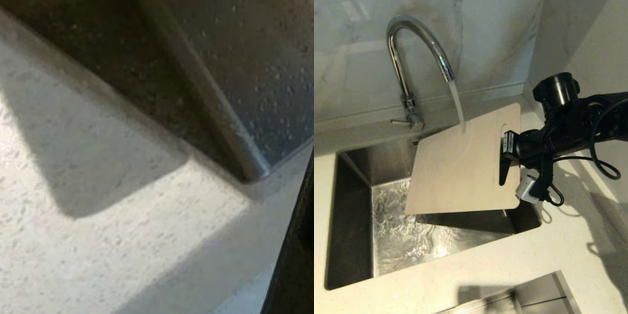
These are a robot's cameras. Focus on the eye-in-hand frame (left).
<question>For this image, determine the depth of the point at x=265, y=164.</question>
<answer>367mm</answer>
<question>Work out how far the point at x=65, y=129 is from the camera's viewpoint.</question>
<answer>260mm</answer>
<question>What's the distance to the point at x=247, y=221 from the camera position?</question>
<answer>392mm</answer>
